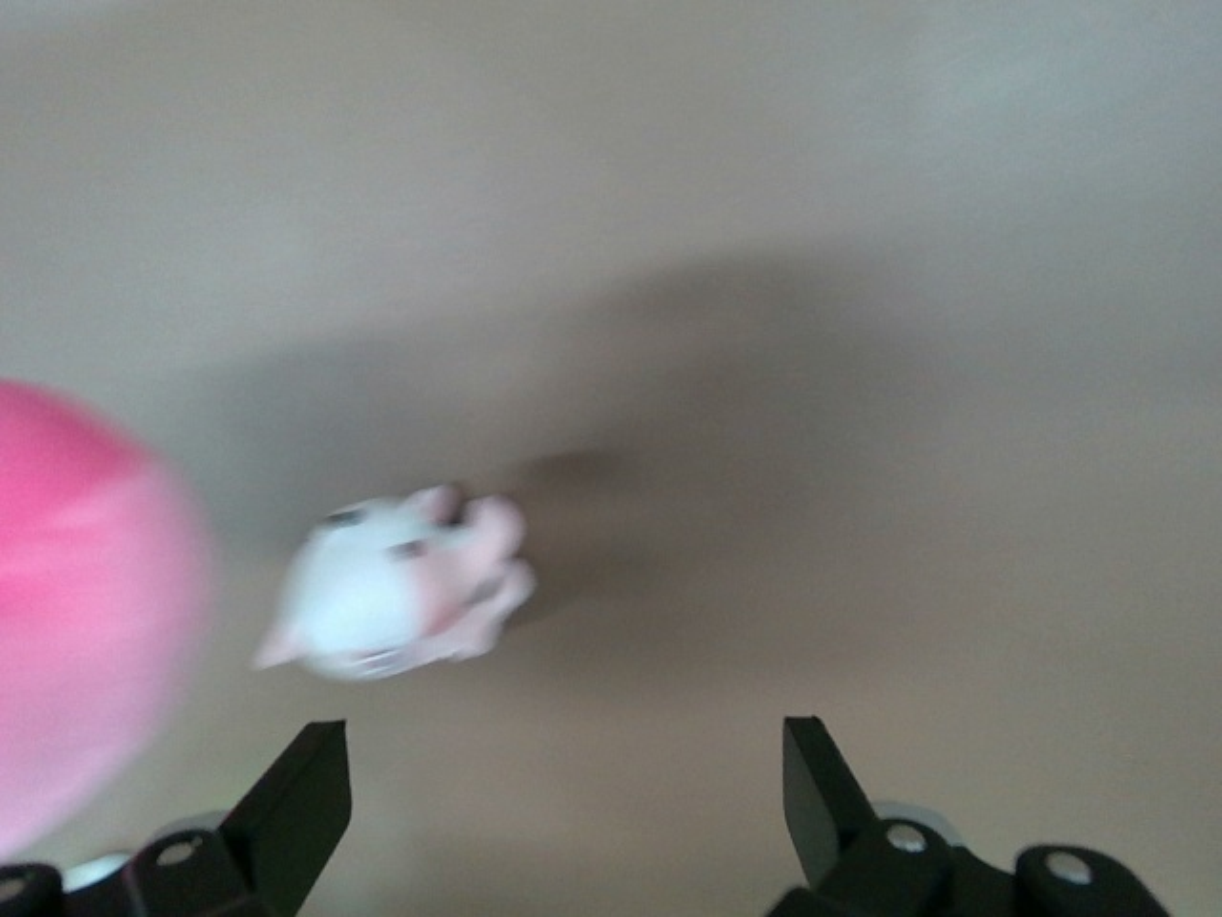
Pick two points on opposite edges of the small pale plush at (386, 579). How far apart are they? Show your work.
Real size ≈ 10.9 cm
Edge pixels: (371, 499), (404, 672)
Size in the image = √((404 - 371)² + (672 - 499)²) = 176 px
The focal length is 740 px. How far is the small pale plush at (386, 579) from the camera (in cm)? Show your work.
Distance from the camera = focal length × real size / size in the image = 740 × 10.9 / 176 = 45.8 cm
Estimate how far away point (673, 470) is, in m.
0.524
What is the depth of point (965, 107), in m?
0.403
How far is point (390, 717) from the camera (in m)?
0.687
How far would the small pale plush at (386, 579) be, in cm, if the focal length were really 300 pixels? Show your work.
Distance from the camera = focal length × real size / size in the image = 300 × 10.9 / 176 = 18.6 cm
